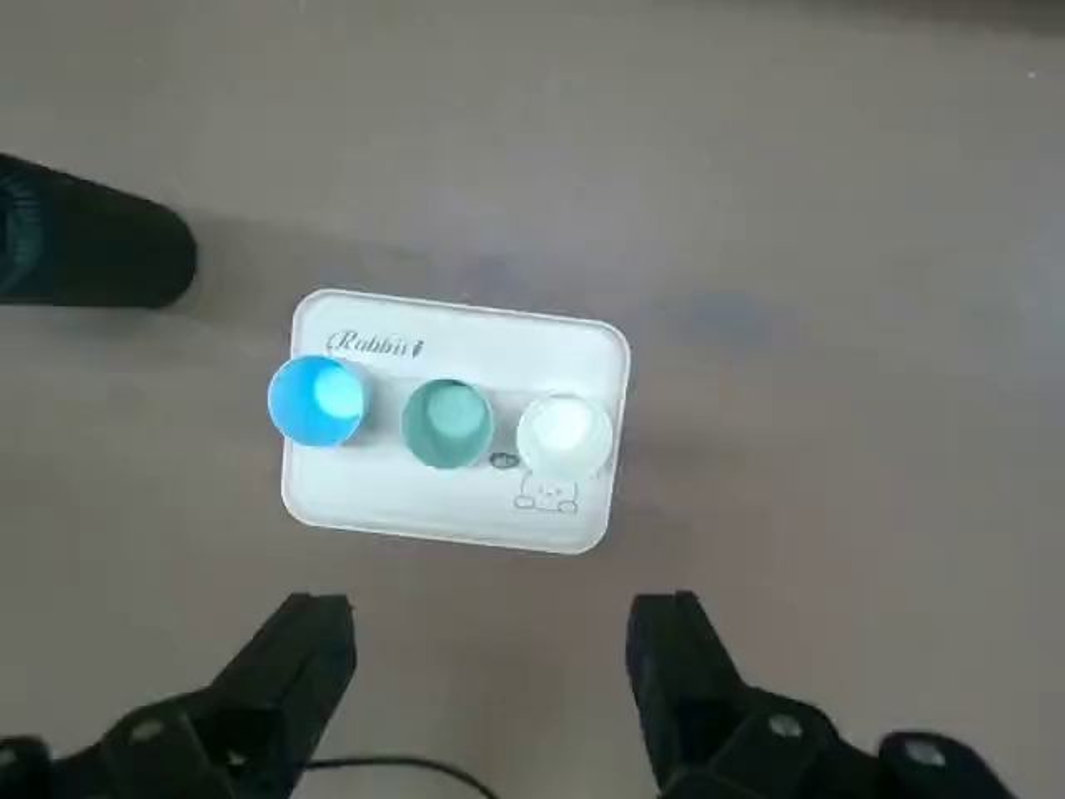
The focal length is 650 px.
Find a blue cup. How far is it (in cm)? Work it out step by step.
Location: (318, 401)
Opposite edges: (268, 400), (370, 400)
Apparent size = 370 - 268 = 102 px
Real size ~ 7.9 cm
Depth = focal length * real size / apparent size = 650 * 7.9 / 102 = 50.3 cm
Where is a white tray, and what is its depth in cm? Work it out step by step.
Location: (386, 505)
Opposite edges: (268, 401), (619, 442)
Apparent size = sqrt((619 - 268)**2 + (442 - 401)**2) = 353 px
Real size ~ 31.0 cm
Depth = focal length * real size / apparent size = 650 * 31.0 / 353 = 57.1 cm
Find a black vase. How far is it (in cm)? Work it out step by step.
Location: (92, 253)
Opposite edges: (99, 183), (99, 307)
Apparent size = 307 - 183 = 124 px
Real size ~ 9.0 cm
Depth = focal length * real size / apparent size = 650 * 9.0 / 124 = 47.2 cm
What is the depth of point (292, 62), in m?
0.56
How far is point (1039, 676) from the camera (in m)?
0.66
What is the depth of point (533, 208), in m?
0.58
